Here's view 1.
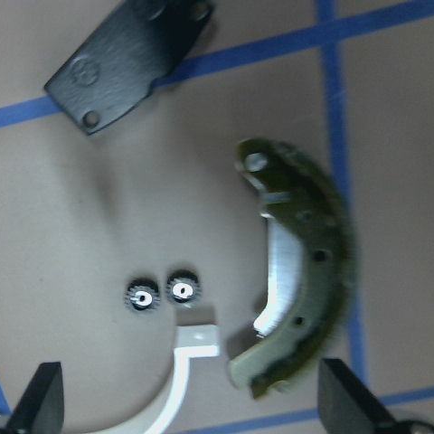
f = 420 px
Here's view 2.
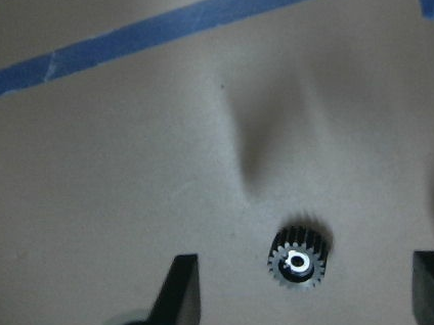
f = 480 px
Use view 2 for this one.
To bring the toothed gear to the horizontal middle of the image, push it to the left.
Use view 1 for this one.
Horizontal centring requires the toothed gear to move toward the right.
